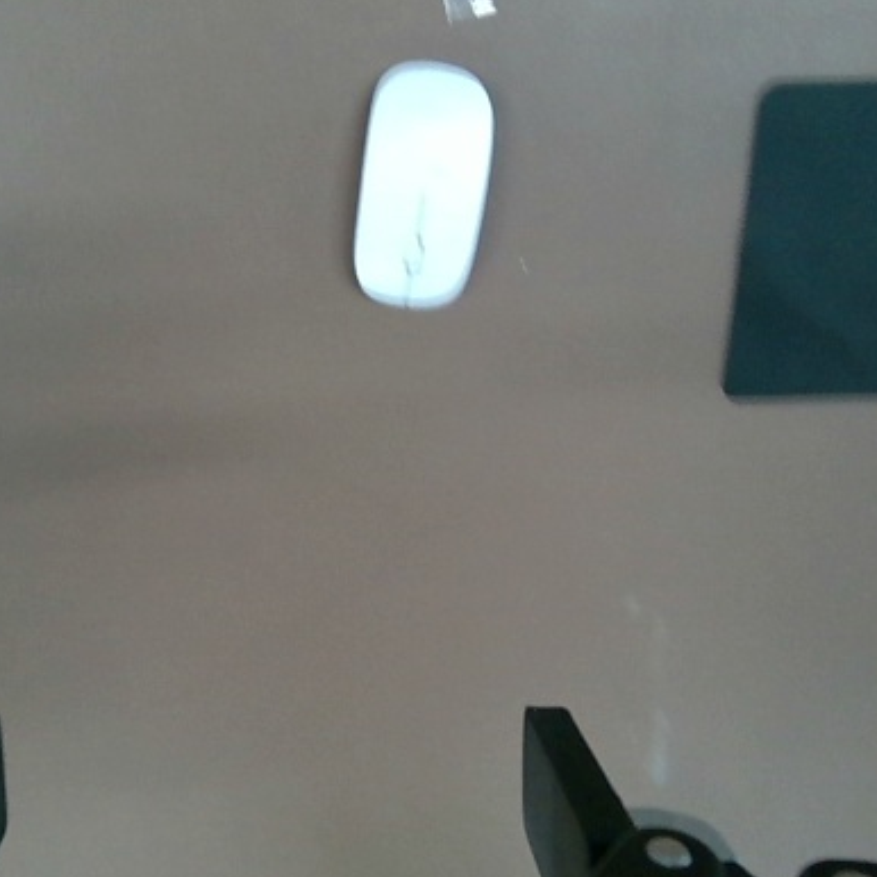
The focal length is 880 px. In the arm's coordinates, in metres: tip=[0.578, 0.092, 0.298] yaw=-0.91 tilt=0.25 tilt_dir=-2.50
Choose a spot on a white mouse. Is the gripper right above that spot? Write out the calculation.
White mouse: at (430, 132)
Going straight down, the gripper lands at: (303, 315)
Error right in the image ≈ 0.063 m
Error up in the image ≈ 0.089 m
Image right, in the arm's axes = (cos(yaw), sin(yaw)) = (cos(-0.91), sin(-0.91)) = (0.614, -0.790)
Image up, in the arm's axes = (-sin(yaw), cos(yaw)) = (0.790, 0.614)
Move = error right * image right + error up * image up = 0.063 * (0.614, -0.790) + 0.089 * (0.790, 0.614) = (0.109, 0.005) m
New position = tip + move = (0.578, 0.092) + (0.109, 0.005) = (0.687, 0.097) m
Length of the move = sqrt(0.109^2 + 0.005^2) = 0.109 m
Lined up (within 0.02 m)? 0.109 >= 0.02, so no
